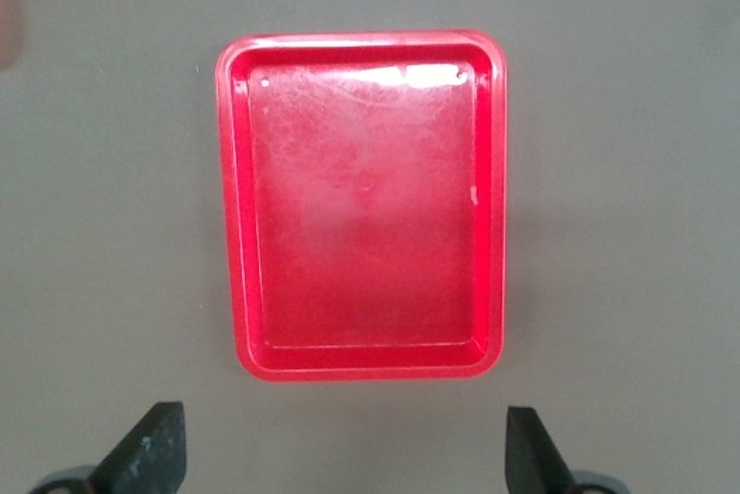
width of the tray in scene - 267 millimetres
